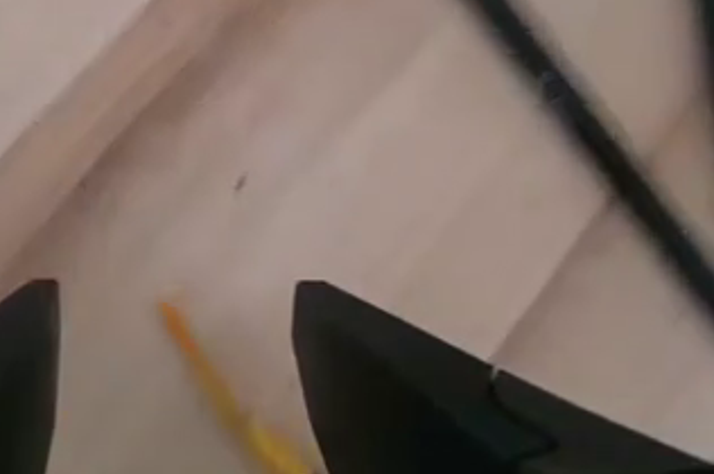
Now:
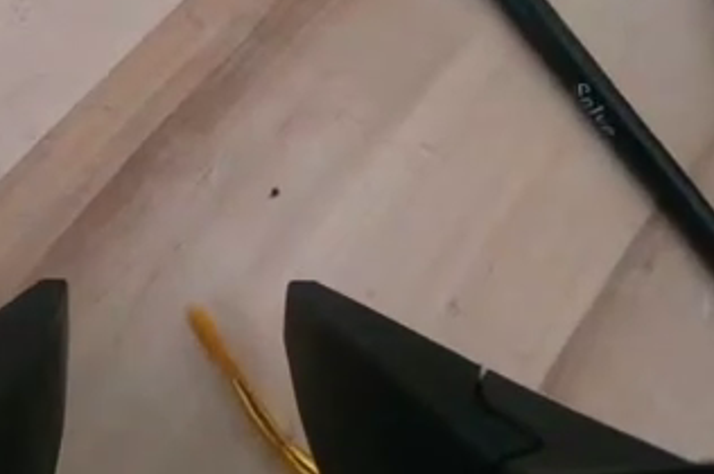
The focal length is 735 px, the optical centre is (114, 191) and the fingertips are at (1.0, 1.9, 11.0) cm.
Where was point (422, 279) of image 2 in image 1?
[384, 262]
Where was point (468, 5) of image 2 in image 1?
out of view
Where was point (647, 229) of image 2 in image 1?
[601, 217]
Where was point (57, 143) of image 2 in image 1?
[35, 138]
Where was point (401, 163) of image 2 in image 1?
[367, 152]
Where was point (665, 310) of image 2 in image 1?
[617, 293]
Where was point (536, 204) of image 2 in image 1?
[496, 191]
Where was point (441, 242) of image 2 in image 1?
[404, 228]
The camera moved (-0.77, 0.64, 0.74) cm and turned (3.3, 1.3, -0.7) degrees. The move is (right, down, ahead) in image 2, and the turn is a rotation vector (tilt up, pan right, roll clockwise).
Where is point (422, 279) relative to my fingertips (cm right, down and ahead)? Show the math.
Same point in image 1: (384, 262)
Lens distortion: small
With the camera's turn undone = (384, 262) rotated by (-3.3, -1.3, 0.7) degrees = (366, 307)
Shift in x = 366 - 422 = -56 px
Pixels from centre = 366 - 114 = 252 px
Depth = (focal length × move right - pixels from centre × move ahead) / shift = (735 × (-0.77) - 252 × 0.74) / (-56) = (-565.95 - 186.48) / (-56) = -752.43 / (-56) = 13.4 cm
Right of the camera = (x - centre x) × depth / focal length = (422 - 114) × 13.4 / 735 = 5.6 cm
Down from the camera = (y - centre y) × depth / focal length = (279 - 191) × 13.4 / 735 = 1.6 cm
From the fingertips = (right, down, depth) - fingertips = (5.6, 1.6, 13.4) - (1.0, 1.9, 11.0) = (4.6, -0.3, 2.4) cm
Between the fingers? no
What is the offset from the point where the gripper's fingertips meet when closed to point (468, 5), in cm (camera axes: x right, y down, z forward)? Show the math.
Same point in image 1: out of view, so can't triangulate
Estimated depth ≈ 14.7 cm
Right of the camera = (x - centre x) × depth / focal length = (468 - 114) × 14.7 / 735 = 7.1 cm
Down from the camera = (y - centre y) × depth / focal length = (5 - 191) × 14.7 / 735 = -3.7 cm
From the fingertips = (right, down, depth) - fingertips = (7.1, -3.7, 14.7) - (1.0, 1.9, 11.0) = (6.1, -5.6, 3.7) cm
Between the fingers? no
